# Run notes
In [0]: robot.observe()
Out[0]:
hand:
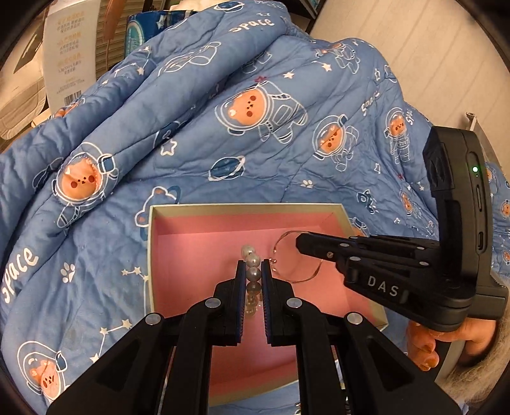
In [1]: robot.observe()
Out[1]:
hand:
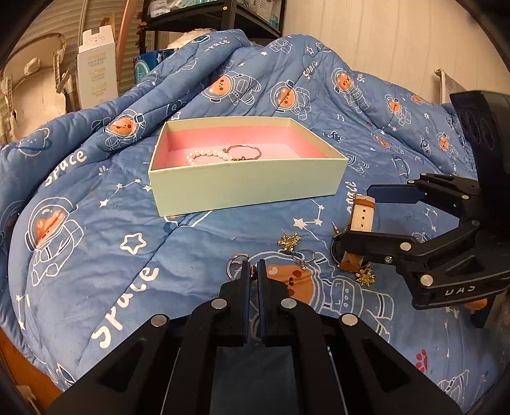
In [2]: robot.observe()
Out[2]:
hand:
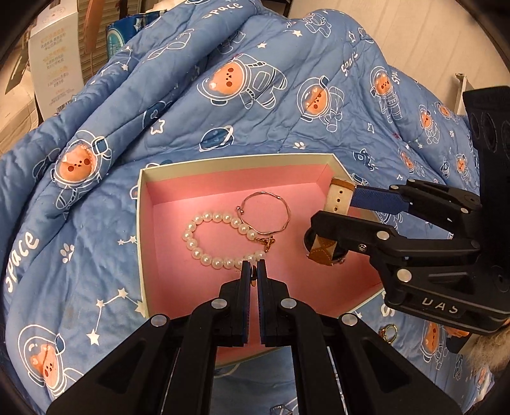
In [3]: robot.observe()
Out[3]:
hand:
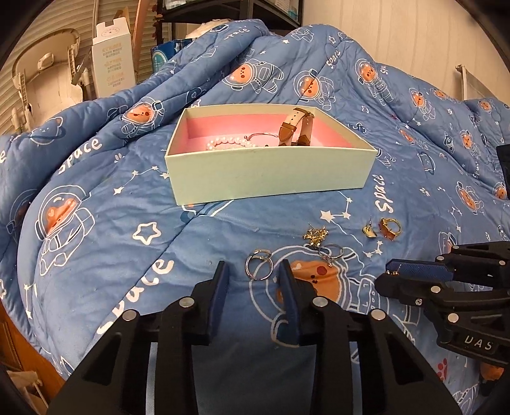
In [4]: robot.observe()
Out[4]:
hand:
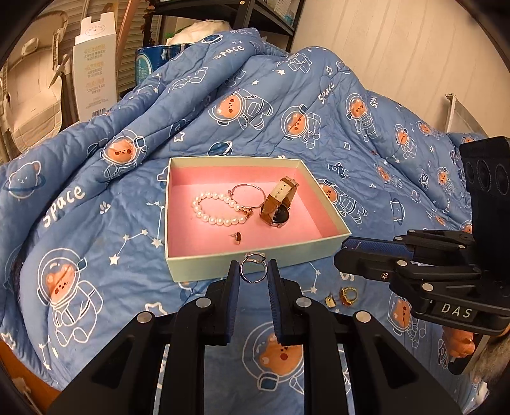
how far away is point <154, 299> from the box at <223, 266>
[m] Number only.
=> 0.077
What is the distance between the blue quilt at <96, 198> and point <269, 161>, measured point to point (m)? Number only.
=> 0.254
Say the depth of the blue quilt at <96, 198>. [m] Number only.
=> 0.197
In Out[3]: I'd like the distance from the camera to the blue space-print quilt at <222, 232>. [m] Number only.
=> 0.144
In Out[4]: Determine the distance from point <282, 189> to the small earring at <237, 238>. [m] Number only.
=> 0.077
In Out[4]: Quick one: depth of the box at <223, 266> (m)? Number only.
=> 0.174
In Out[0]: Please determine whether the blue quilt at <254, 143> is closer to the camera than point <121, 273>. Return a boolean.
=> False
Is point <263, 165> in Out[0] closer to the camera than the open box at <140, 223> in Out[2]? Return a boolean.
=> False
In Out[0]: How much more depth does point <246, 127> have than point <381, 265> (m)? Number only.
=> 0.122
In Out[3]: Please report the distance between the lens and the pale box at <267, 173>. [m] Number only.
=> 0.159
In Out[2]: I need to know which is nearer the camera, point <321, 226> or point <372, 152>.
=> point <321, 226>
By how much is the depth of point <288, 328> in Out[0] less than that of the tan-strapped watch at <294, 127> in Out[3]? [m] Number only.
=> 0.127
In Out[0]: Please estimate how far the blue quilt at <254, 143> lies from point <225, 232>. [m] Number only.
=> 0.118
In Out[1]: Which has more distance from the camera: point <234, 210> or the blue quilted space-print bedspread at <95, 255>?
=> point <234, 210>
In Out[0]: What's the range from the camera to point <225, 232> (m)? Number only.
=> 0.199
